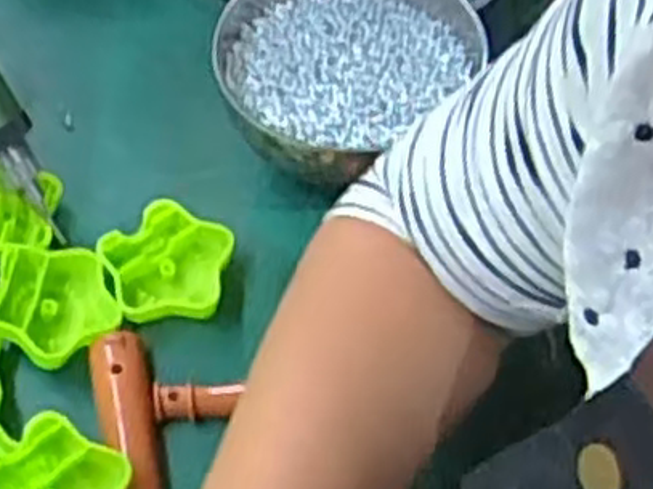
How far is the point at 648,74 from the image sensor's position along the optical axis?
10.43 inches

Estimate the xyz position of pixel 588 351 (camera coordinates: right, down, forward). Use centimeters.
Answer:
(7.7, 3.1, 32.9)

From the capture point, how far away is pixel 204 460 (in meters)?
0.52

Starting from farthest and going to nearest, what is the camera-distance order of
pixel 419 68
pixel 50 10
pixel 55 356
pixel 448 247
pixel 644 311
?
pixel 50 10 → pixel 419 68 → pixel 55 356 → pixel 448 247 → pixel 644 311

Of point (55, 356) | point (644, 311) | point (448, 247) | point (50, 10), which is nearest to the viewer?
point (644, 311)

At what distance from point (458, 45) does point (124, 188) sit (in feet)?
0.67

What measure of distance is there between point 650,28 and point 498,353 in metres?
0.20

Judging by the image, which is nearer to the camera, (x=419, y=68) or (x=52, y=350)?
(x=52, y=350)

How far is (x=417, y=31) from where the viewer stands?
0.61 metres

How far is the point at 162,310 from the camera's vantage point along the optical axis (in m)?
0.55

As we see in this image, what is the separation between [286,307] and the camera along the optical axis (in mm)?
421

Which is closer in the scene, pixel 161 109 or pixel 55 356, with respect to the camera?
pixel 55 356

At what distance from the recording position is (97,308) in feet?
1.82

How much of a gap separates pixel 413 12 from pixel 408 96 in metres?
0.06

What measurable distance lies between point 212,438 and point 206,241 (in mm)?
108

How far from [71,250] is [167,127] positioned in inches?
4.22

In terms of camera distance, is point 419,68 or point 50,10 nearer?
point 419,68

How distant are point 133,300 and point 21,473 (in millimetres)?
114

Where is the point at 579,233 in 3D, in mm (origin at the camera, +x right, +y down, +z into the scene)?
(69, -3, 306)

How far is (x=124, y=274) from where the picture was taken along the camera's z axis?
56.5 centimetres

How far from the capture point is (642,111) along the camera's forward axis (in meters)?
0.27

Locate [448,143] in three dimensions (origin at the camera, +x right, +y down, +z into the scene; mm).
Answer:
(43, -36, 391)

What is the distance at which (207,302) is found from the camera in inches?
21.62
